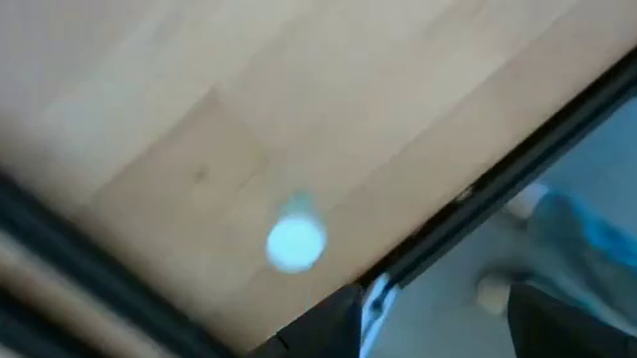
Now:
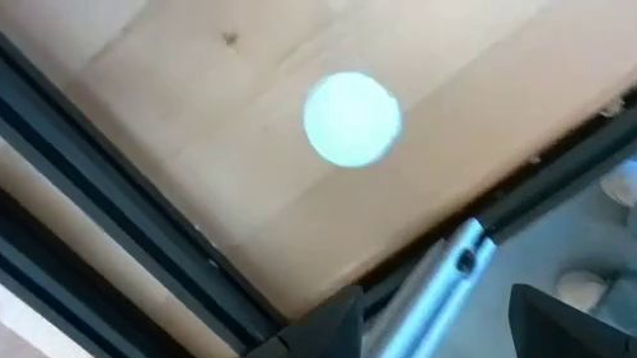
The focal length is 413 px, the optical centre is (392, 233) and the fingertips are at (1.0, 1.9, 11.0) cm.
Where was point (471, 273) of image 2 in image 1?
[381, 312]
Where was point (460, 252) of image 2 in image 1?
[371, 300]
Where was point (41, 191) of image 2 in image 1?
[47, 289]
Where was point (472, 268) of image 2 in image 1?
[380, 309]
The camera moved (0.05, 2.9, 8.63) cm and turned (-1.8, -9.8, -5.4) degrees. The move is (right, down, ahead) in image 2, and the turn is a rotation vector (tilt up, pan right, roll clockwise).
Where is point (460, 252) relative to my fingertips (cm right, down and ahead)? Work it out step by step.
Match in image 1: (371, 300)
Lens distortion: small
Corrected for the turn = (371, 300) rotated by (1.8, 9.8, 5.4) degrees = (436, 288)
Disparity in y = 288 - 252 = 36 px
Pixels from centre = 288 - 233 = 55 px
Depth = (focal length × move down - pixels from centre × move ahead) / disparity = (413 × 2.9 - 55 × 8.63) / 36 = (1197.7 - 474.65) / 36 = 723.05 / 36 = 20.1 cm
Right of the camera = (x - centre x) × depth / focal length = (460 - 392) × 20.1 / 413 = 3.3 cm
Down from the camera = (y - centre y) × depth / focal length = (252 - 233) × 20.1 / 413 = 0.9 cm
From the fingertips = (right, down, depth) - fingertips = (3.3, 0.9, 20.1) - (1.0, 1.9, 11.0) = (2.3, -1.0, 9.1) cm
If I closed now, would that point be between the fingertips? no
